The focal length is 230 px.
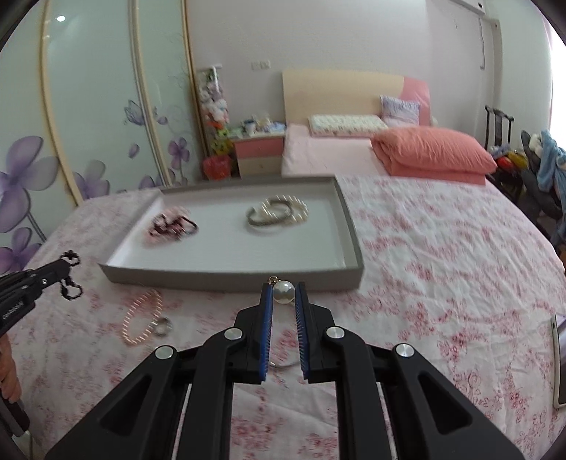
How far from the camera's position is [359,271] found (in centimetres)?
19.7

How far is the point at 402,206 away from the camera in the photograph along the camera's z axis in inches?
12.96

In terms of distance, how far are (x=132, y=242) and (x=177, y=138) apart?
1696 mm

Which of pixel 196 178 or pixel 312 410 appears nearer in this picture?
pixel 312 410

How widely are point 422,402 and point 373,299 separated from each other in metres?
0.173

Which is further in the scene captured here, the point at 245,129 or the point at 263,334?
the point at 245,129

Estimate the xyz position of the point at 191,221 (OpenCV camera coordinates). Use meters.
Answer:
(-0.140, -0.014, 0.327)

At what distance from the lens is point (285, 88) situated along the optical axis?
179.0 centimetres

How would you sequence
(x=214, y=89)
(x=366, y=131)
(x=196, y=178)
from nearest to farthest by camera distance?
(x=366, y=131) < (x=214, y=89) < (x=196, y=178)

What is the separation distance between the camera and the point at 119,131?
3.281ft

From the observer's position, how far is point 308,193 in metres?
0.363

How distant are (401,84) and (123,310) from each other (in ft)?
8.055

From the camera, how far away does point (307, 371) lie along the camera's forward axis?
0.210ft

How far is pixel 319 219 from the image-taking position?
1.030 ft

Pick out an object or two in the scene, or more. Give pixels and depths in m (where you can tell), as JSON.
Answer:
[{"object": "silver ring", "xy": [162, 325]}, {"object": "pearl pendant", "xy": [283, 291], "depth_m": 0.124}, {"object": "rose-gold bracelet", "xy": [142, 321]}, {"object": "phone", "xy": [564, 361]}]

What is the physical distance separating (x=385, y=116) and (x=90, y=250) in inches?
87.96

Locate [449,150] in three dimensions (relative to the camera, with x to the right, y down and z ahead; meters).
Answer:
(0.862, -0.416, 0.884)

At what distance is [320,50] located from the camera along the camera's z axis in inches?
62.55
